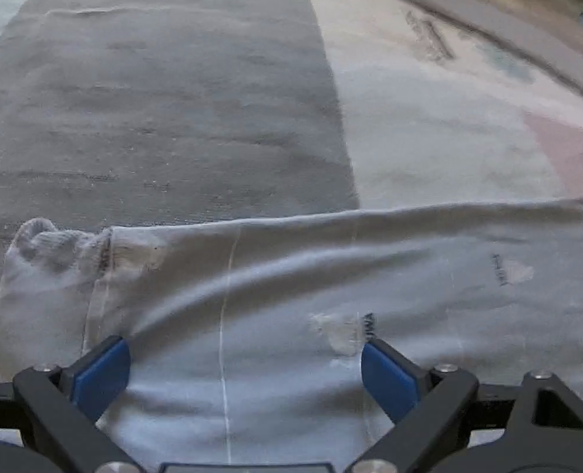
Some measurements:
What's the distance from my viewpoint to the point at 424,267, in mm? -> 199 mm
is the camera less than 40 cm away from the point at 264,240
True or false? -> true
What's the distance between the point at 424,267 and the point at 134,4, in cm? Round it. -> 27 cm
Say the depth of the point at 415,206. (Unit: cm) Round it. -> 22 cm
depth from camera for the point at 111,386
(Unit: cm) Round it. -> 12 cm
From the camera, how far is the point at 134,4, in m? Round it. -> 0.28 m
